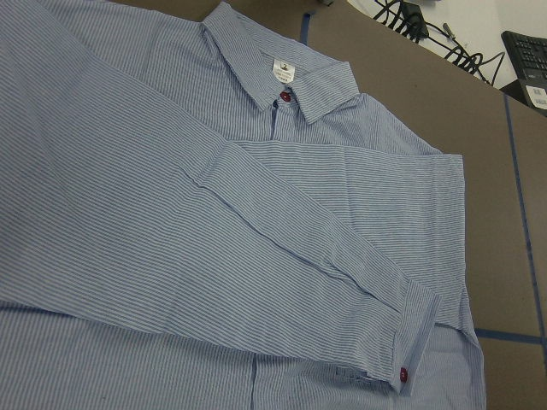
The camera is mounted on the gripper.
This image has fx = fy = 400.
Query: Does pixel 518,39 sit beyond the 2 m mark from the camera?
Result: No
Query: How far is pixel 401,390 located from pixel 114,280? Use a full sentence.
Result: From pixel 401,390 to pixel 114,280 it is 0.281 m.
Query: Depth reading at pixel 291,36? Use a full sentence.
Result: Pixel 291,36 appears at a camera distance of 0.455 m.
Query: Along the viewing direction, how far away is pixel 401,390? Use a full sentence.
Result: From the lens, pixel 401,390 is about 0.377 m away.
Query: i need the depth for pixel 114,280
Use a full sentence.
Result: From the viewpoint of this photo, pixel 114,280 is 0.285 m away.
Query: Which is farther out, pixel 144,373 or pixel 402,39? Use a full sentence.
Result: Between pixel 402,39 and pixel 144,373, the one that lies farther from the camera is pixel 402,39.
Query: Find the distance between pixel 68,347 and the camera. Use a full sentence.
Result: Measured from the camera, pixel 68,347 is 0.262 m away.
